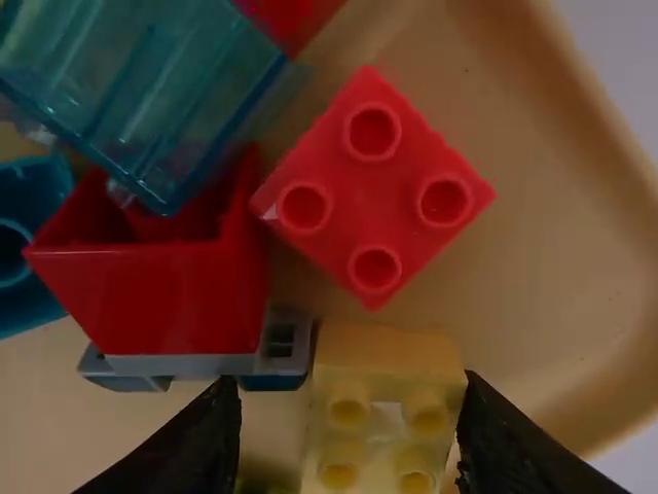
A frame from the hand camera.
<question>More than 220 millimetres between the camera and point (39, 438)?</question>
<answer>Nope.</answer>
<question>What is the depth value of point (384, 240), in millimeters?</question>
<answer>Around 73 millimetres.</answer>
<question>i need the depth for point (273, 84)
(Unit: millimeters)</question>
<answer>Around 64 millimetres.</answer>
